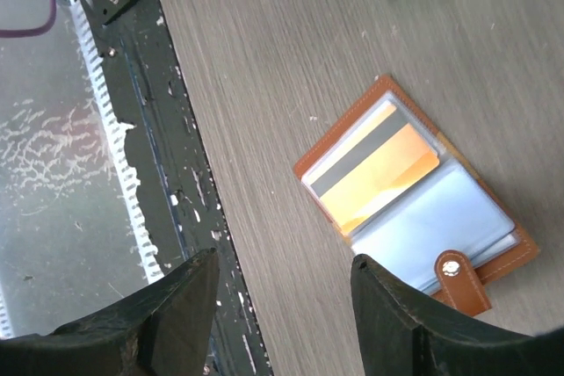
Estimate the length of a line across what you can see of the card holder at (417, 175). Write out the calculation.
Physical span: about 15.3 cm
Opposite edges: (336, 123), (482, 285)
Span in the image = sqrt((482 - 336)^2 + (285 - 123)^2) = 218 px
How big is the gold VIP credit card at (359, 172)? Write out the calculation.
Physical span: about 8.5 cm
Opposite edges: (321, 202), (415, 130)
Span in the image = sqrt((415 - 321)^2 + (202 - 130)^2) = 118 px
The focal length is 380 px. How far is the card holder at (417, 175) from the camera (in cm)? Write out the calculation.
Depth = focal length * physical span / span in the image = 380 * 15.3 / 218 = 26.7 cm
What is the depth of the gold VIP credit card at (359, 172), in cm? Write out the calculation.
Depth = focal length * physical span / span in the image = 380 * 8.5 / 118 = 27.4 cm
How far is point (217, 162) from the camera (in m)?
0.358
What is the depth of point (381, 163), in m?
0.270
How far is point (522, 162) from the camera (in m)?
0.238
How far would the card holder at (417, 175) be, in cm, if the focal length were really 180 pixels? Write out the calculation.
Depth = focal length * physical span / span in the image = 180 * 15.3 / 218 = 12.6 cm
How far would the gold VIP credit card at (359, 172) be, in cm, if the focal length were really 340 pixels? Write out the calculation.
Depth = focal length * physical span / span in the image = 340 * 8.5 / 118 = 24.5 cm
